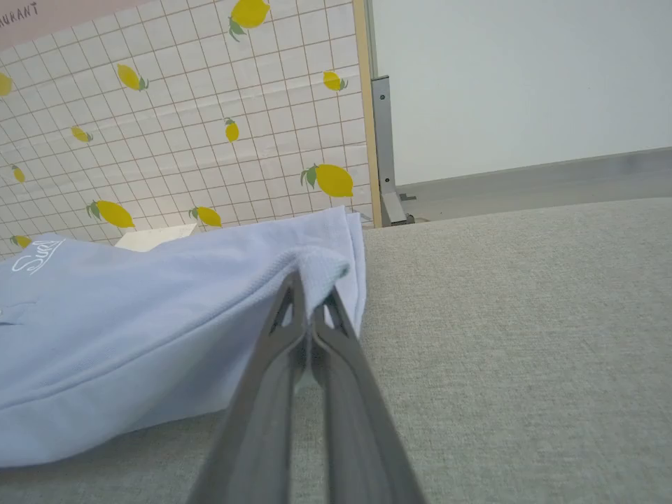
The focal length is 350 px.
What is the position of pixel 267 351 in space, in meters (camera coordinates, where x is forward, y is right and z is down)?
(0.075, -0.015, 0.022)

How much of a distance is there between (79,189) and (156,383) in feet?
2.923

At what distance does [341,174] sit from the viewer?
2.554ft

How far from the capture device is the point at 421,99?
809 mm

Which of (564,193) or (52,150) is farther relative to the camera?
(564,193)

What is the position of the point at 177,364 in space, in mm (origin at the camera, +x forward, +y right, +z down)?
(139, -66, 47)

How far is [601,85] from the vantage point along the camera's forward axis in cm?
80.2

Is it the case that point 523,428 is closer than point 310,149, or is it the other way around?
point 523,428

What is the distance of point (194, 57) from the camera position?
2.086 feet

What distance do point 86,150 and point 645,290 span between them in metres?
0.955

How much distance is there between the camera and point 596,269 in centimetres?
24.5

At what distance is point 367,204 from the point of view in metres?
0.818

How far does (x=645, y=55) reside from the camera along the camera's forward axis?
2.524ft

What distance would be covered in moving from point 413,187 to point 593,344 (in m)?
0.770

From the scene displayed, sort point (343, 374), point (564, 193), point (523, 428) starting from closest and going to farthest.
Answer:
1. point (343, 374)
2. point (523, 428)
3. point (564, 193)

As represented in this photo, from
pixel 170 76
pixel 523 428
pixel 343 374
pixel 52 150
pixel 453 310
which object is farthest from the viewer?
pixel 52 150

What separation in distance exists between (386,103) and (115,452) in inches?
30.37

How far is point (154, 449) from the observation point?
0.170 metres

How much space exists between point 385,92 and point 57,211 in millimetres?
875

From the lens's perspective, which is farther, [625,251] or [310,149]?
[310,149]

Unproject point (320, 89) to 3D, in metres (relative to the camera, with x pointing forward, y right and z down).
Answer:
(0.677, -0.029, -0.319)

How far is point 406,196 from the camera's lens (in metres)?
0.945

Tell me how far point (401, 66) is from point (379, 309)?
699 millimetres
